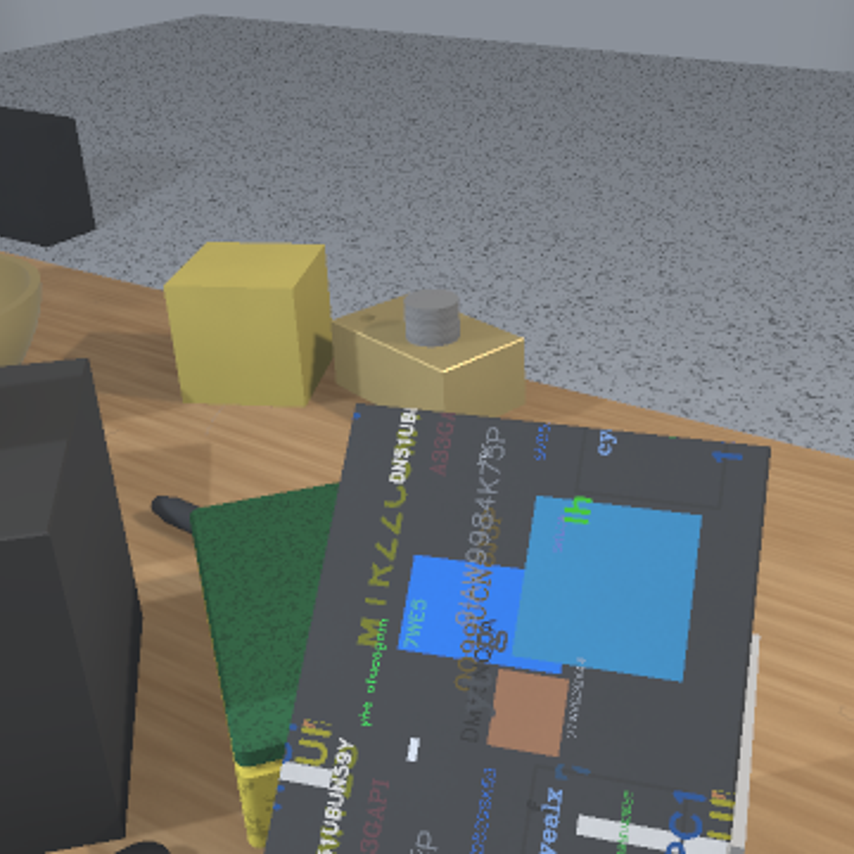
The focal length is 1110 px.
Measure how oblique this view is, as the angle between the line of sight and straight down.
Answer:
62 deg
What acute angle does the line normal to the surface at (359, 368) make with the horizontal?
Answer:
0 deg
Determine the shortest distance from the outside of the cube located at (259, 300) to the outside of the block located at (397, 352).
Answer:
0.7 cm
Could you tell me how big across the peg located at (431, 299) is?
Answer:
2.0 cm
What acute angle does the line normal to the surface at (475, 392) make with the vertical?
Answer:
90 deg
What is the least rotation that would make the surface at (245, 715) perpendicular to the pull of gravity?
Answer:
1 deg
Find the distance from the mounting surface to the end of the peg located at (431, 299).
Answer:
1.4 cm
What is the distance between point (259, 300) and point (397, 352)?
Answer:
5.2 cm
